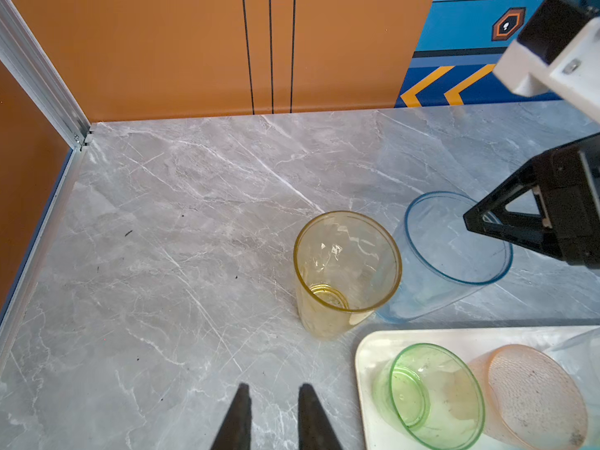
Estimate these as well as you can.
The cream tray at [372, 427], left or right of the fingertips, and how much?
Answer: right by 0.100 metres
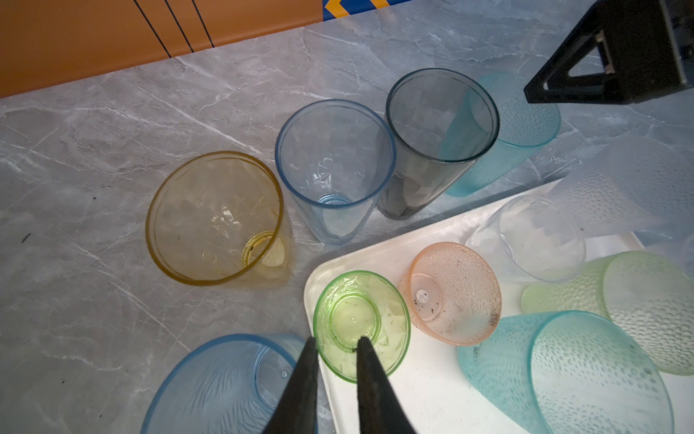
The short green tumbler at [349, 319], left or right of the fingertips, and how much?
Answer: right by 0.013 metres
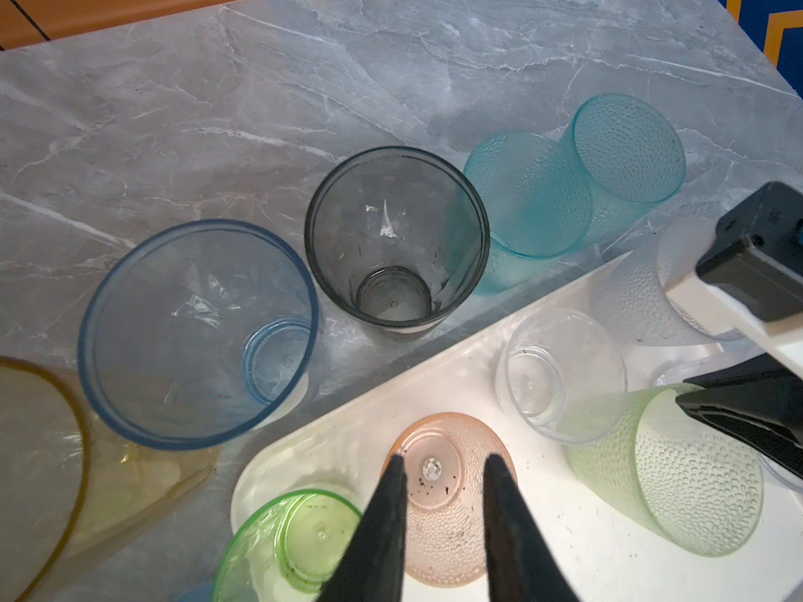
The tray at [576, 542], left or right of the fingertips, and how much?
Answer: right by 0.094 metres
